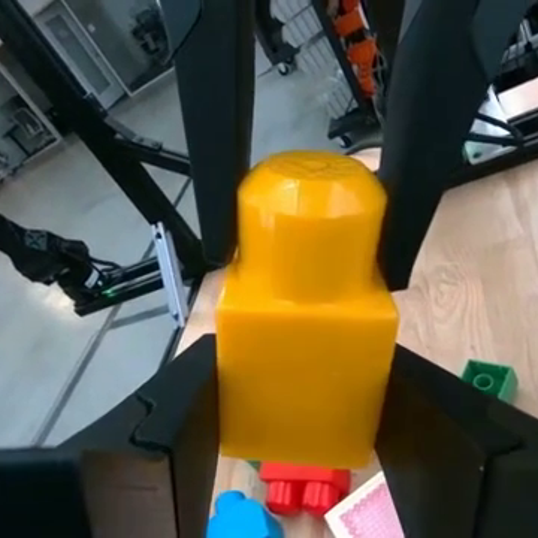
To end up at the yellow block near (307, 314), does the green block near (492, 378) have to move farther from the camera or closer to it? Closer.
From what you can see, is the yellow block near (307, 314) narrow enough to fit between fingers opened to 20 millimetres? No.
Compared with the green block near (492, 378), is the yellow block near (307, 314) further right or left in the photo? Left.
